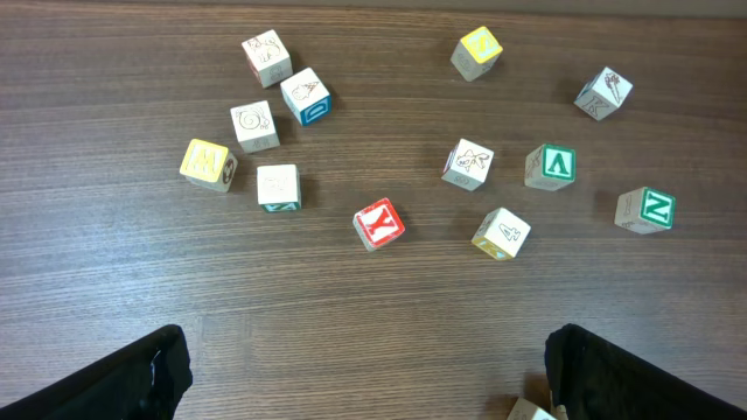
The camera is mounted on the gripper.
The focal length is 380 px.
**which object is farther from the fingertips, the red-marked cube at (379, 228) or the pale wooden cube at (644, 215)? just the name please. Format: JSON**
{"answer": "pale wooden cube"}

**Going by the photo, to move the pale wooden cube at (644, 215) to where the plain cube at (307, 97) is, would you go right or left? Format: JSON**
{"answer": "left"}

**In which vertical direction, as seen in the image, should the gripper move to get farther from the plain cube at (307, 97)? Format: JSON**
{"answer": "down"}

